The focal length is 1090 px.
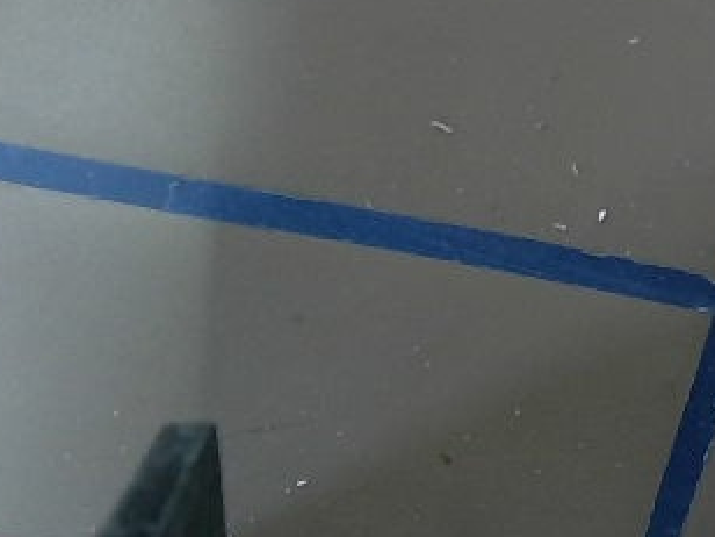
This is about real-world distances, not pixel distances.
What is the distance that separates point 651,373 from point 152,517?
0.177m

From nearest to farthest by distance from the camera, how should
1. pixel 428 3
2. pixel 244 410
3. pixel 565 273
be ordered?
pixel 428 3 → pixel 565 273 → pixel 244 410

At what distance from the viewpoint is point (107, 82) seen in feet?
0.843

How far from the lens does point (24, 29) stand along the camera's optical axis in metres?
0.254

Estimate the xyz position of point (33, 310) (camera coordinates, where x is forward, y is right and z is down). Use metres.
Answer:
(0.285, -0.081, 0.010)

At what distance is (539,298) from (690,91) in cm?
6.3

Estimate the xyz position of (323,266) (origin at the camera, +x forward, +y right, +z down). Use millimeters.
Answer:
(270, -8, -1)

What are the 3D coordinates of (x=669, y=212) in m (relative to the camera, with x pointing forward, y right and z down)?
(0.254, 0.075, -0.013)

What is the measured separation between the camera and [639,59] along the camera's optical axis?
240 mm

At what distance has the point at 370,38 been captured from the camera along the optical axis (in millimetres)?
245

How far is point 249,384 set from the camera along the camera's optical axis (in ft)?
0.940

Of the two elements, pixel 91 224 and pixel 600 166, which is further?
pixel 91 224

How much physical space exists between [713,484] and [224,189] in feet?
0.485

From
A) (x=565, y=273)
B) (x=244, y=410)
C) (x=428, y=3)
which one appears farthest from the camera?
(x=244, y=410)

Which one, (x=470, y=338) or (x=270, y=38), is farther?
(x=470, y=338)

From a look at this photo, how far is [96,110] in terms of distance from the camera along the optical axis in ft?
0.854

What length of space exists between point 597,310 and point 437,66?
7.3 cm

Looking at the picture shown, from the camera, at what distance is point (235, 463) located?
0.297m

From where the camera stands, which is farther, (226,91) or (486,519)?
(486,519)

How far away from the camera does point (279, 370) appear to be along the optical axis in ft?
0.931

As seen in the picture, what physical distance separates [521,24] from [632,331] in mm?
83

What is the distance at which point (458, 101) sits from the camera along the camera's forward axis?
249mm
